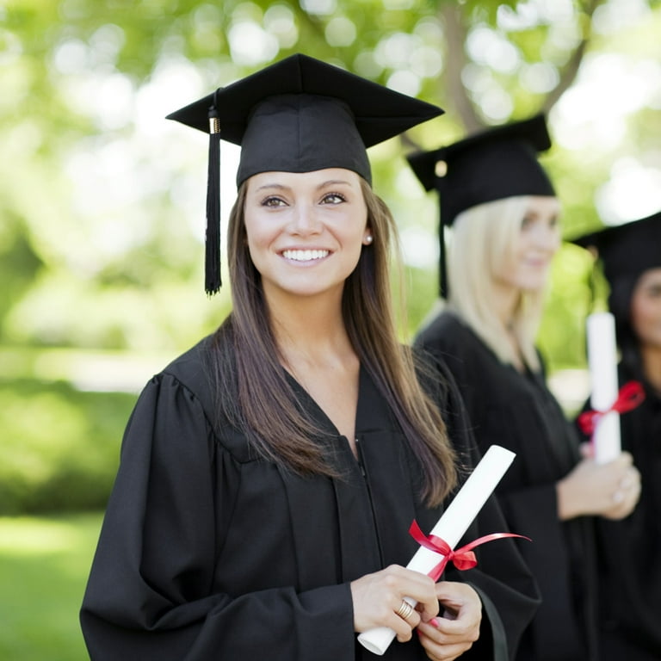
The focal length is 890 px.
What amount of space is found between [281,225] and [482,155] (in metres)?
1.59

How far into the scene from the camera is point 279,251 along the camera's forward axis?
2230 mm

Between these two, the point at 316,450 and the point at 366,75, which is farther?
the point at 366,75

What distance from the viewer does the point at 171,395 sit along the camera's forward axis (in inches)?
82.9

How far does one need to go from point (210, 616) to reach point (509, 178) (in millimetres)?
2155

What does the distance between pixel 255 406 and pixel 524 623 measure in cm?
99

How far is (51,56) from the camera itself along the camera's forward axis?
215 inches

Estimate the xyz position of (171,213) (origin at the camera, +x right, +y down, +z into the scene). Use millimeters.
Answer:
(-4863, -3572, 27375)

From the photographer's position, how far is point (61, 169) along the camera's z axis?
52.9ft

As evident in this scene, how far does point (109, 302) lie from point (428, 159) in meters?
26.5

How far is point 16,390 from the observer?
34.5 feet

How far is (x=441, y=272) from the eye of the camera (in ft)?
11.0

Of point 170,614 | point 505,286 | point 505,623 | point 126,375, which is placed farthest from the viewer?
point 126,375

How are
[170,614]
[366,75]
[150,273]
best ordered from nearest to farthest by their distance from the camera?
[170,614] → [366,75] → [150,273]

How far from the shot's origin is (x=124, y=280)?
29422 millimetres

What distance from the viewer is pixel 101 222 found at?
81.1 feet

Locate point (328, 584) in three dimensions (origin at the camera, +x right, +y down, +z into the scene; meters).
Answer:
(-0.01, 0.60, 2.11)

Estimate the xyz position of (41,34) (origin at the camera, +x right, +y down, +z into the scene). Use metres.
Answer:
(-1.60, -1.64, 4.95)

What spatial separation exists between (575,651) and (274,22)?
126 inches

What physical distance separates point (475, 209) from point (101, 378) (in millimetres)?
18910

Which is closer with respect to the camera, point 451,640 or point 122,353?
point 451,640

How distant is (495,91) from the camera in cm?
597

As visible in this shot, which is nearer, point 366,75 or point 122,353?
point 366,75
